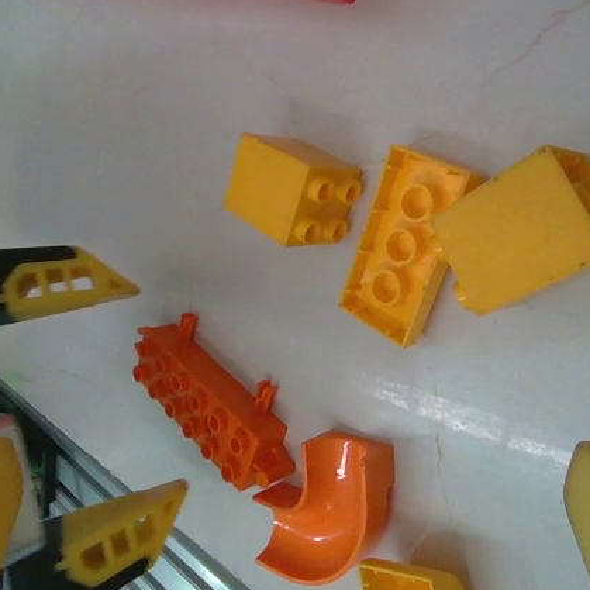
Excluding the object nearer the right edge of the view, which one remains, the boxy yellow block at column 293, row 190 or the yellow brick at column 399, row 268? The boxy yellow block
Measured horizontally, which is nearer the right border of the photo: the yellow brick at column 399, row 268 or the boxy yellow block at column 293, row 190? The yellow brick
